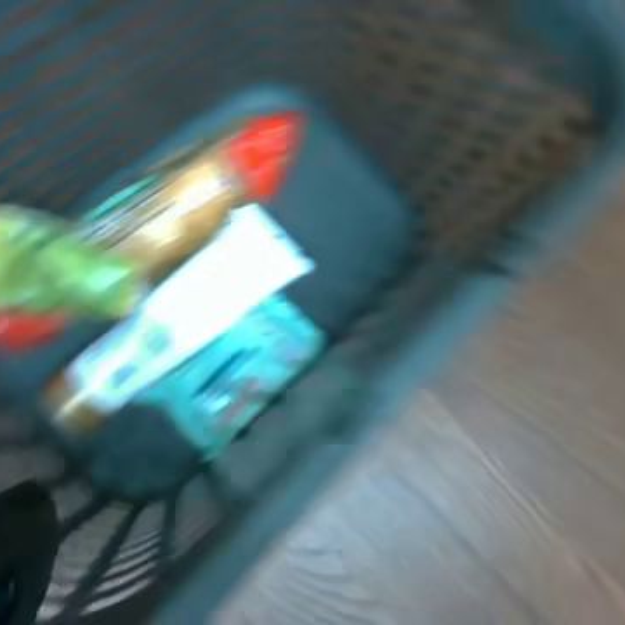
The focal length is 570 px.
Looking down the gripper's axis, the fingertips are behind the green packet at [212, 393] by eleven inches.
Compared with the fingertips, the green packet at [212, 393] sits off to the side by four inches to the left.
